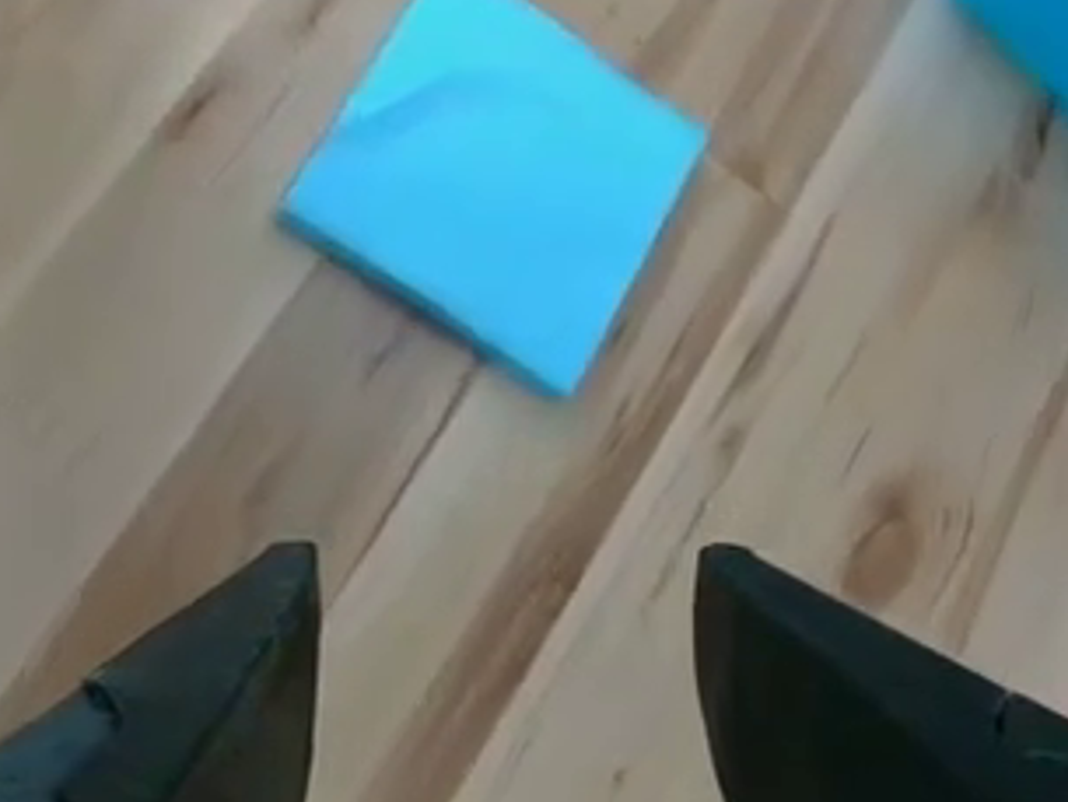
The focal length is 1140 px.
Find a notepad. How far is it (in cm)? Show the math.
Location: (495, 169)
Edges: (363, 81), (643, 260)
Size in pixels = sqrt((643 - 363)**2 + (260 - 81)**2) = 332 px
Physical size ~ 7.6 cm
Distance from the camera = focal length * physical size / size in pixels = 1140 * 7.6 / 332 = 26.1 cm
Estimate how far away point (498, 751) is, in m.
0.248
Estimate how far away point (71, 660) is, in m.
0.224
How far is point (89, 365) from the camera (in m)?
0.233
